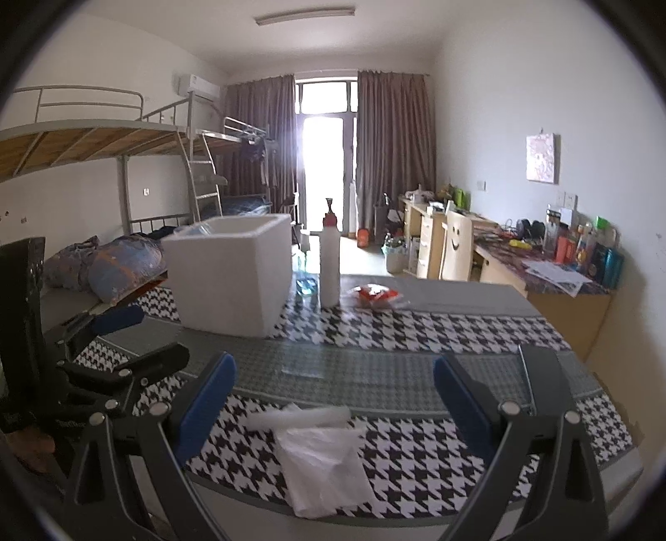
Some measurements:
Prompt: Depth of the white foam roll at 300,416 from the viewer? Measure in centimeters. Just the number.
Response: 23.0

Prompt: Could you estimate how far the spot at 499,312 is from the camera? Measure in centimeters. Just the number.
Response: 43.4

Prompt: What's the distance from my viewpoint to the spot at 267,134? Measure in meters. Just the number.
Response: 3.219

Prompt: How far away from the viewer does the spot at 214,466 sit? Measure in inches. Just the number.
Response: 6.8

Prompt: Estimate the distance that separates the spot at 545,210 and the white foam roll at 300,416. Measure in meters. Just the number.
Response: 1.562

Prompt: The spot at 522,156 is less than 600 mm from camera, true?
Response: nope

